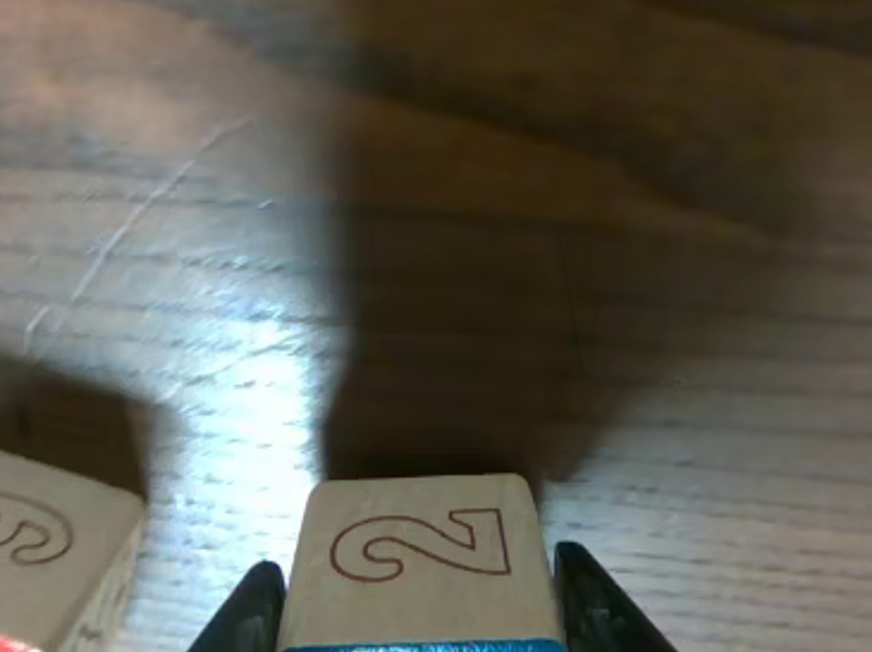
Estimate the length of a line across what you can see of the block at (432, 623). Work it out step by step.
True size ~ 2.9 cm
Opposite edges: (280, 623), (560, 623)
Size in pixels = 560 - 280 = 280 px
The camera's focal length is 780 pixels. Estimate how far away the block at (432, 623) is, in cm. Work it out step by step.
Distance = focal length * true size / size in pixels = 780 * 2.9 / 280 = 8.1 cm
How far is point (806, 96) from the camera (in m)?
0.086
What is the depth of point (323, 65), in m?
0.089
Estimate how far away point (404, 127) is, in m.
0.091
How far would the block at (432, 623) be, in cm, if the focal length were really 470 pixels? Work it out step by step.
Distance = focal length * true size / size in pixels = 470 * 2.9 / 280 = 4.9 cm
